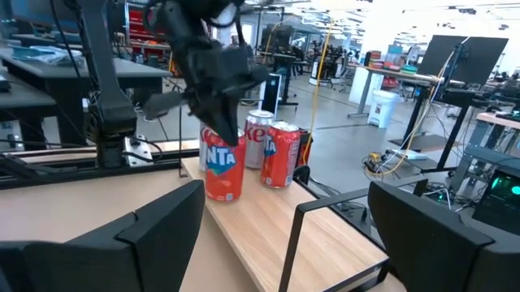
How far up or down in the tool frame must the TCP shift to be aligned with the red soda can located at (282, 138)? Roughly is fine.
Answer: Down by 4 inches.
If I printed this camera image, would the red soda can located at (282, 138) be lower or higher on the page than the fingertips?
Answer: Higher.
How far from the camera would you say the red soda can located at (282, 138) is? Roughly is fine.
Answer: Roughly 19 inches.
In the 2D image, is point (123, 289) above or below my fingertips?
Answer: Below.
